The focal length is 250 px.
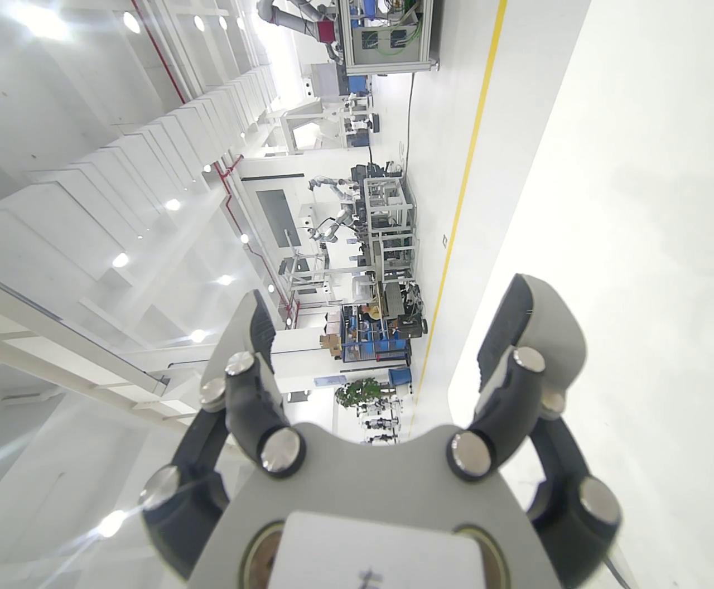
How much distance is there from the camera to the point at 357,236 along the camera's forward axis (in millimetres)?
4502

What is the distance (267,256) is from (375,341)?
13.927ft

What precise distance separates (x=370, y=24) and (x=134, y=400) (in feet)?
22.56

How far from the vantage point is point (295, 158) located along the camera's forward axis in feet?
20.66

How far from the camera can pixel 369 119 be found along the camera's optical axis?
21.399ft

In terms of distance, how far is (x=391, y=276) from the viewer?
469.3 centimetres

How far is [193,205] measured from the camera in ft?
17.07

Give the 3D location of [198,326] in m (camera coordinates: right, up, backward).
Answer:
(-4.090, -1.149, -5.643)

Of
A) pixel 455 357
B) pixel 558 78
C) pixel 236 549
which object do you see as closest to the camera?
pixel 236 549

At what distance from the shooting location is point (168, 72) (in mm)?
4608

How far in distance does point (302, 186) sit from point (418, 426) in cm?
641.8

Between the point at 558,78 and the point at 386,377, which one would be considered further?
the point at 386,377

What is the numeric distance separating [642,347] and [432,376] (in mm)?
4066

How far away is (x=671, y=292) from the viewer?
185mm

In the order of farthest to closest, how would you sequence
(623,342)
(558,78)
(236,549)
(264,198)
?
(264,198)
(558,78)
(623,342)
(236,549)

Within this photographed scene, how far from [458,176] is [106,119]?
528.2cm

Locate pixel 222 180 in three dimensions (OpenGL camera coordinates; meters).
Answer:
(-3.653, 2.221, -5.815)

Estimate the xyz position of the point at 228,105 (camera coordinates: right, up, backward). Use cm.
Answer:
(-306.7, 348.6, -507.7)

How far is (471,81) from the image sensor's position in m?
1.88

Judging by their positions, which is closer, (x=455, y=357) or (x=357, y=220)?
(x=455, y=357)

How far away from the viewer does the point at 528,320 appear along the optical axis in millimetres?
84

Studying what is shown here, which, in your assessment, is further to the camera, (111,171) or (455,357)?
(111,171)

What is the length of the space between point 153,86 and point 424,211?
5319 millimetres
